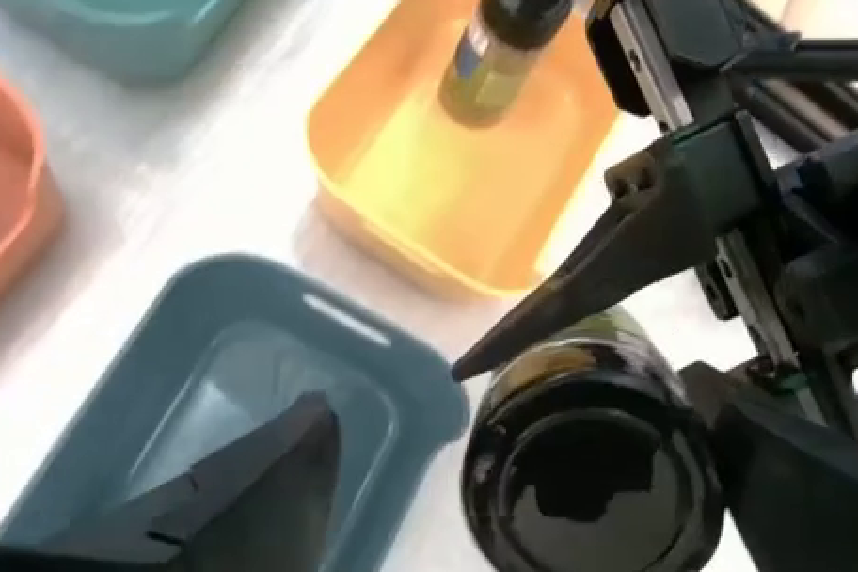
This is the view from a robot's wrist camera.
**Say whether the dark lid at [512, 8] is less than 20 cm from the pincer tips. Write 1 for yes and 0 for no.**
0

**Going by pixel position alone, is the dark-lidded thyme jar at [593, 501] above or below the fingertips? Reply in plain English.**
The dark-lidded thyme jar at [593, 501] appears below the fingertips in the picture.

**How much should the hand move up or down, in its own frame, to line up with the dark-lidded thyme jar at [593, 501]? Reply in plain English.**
To bring the jaws onto the dark-lidded thyme jar at [593, 501] vertically in the wrist view, the gripper should travel 0.4 cm down.

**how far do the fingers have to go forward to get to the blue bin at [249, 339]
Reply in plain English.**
Along the tool axis, the blue bin at [249, 339] sits beyond the tool tip by 20.3 cm.

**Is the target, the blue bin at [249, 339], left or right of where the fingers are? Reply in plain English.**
Compared with the jaws, the blue bin at [249, 339] is off to the left.

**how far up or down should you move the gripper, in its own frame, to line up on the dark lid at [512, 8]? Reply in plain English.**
The up/down move of the end effector in its own frame that lines it up with the dark lid at [512, 8] is 9.6 cm up.

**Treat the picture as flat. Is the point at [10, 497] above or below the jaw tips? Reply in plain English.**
In the picture, the point at [10, 497] is below the jaw tips.

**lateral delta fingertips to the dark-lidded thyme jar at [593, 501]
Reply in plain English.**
The side-to-side move that centers the gripper on the dark-lidded thyme jar at [593, 501] is 1.0 cm to the right.

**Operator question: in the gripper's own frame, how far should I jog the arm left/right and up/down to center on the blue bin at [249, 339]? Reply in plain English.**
The in-plane displacement from the gripper axis to the blue bin at [249, 339] amounts to 12.6 cm to the left and 6.6 cm down.

